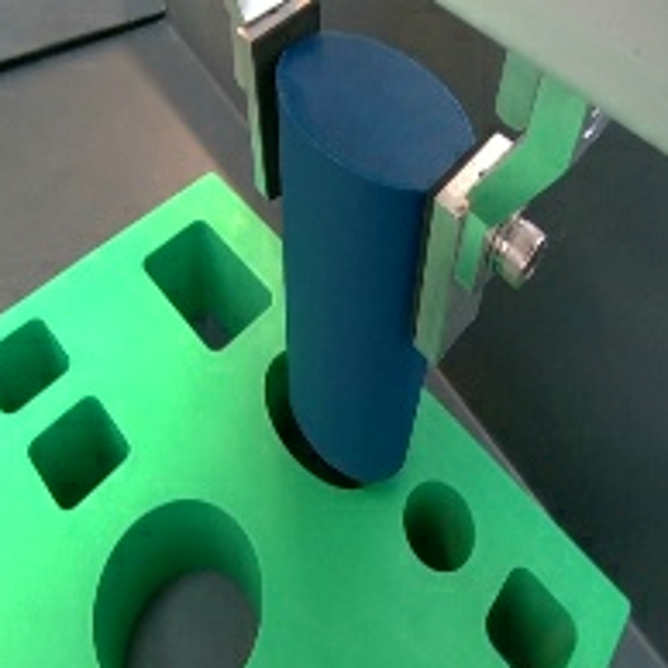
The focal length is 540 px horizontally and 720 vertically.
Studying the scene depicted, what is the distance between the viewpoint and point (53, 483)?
20.8cm

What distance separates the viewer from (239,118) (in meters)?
0.373

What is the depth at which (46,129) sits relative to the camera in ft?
1.132

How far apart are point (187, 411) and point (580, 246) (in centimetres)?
16.8

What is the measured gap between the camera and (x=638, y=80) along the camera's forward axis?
6.4cm

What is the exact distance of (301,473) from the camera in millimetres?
197

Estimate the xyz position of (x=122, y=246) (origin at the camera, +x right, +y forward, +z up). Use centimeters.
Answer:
(-9.4, 23.9, 2.9)

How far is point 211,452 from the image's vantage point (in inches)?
7.73

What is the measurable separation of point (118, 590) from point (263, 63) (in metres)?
0.141

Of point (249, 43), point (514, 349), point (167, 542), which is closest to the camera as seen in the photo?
point (249, 43)

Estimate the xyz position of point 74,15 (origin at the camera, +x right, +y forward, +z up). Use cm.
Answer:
(-18.7, 38.6, 17.2)

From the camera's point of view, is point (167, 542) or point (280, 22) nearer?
point (280, 22)

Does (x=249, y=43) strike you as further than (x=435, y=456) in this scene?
No

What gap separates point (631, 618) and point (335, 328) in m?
0.183

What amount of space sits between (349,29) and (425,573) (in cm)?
21.6

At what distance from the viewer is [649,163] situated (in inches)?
7.95

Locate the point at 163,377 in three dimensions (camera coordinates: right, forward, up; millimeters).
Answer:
(-66, 209, -13)

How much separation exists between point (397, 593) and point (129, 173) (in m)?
0.257

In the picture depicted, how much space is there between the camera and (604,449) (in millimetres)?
233

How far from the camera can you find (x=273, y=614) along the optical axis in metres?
0.172

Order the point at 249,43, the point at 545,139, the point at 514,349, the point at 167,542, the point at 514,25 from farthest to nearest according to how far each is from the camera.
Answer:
the point at 514,349 > the point at 167,542 > the point at 249,43 > the point at 545,139 > the point at 514,25

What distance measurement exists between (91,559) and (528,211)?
20.2cm

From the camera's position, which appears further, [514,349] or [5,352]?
[514,349]
